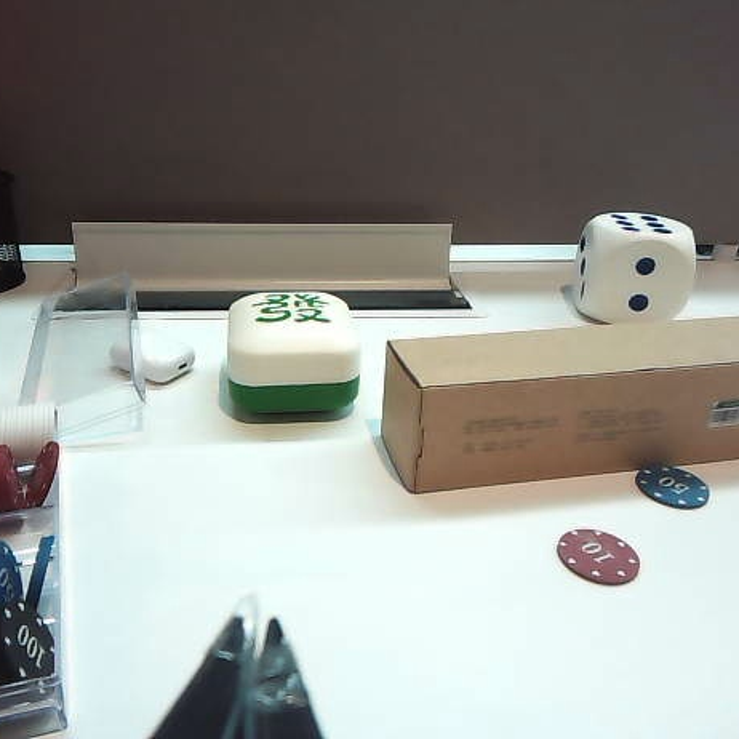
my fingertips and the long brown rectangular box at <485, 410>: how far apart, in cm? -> 31.3 cm
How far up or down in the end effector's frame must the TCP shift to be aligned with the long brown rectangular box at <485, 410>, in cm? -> 13.6 cm down
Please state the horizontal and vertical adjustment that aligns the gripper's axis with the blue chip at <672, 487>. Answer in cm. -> 20.5 cm right, 18.5 cm down
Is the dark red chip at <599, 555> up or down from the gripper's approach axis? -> down
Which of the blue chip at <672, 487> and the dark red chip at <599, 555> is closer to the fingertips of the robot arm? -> the dark red chip
